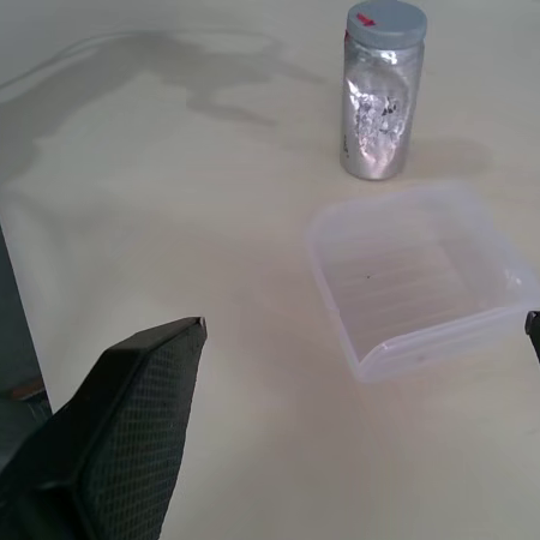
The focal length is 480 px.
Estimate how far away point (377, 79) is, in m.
0.30
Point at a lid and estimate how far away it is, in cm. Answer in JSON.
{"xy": [385, 24], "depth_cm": 28.6}
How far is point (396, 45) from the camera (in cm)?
28.6
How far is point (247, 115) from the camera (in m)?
0.40
